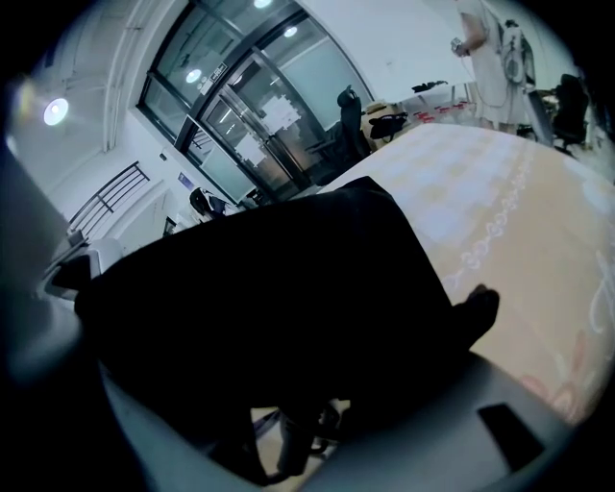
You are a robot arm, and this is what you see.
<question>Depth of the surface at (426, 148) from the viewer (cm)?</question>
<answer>Around 20.9 centimeters.</answer>
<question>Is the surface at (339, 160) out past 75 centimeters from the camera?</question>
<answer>yes</answer>
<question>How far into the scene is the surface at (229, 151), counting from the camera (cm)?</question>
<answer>It's about 226.1 centimeters away.</answer>
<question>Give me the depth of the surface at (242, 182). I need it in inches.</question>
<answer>It's 111.8 inches away.</answer>
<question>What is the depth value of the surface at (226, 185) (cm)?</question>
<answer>Around 294.6 centimeters.</answer>
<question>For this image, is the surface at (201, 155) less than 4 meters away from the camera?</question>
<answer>yes</answer>
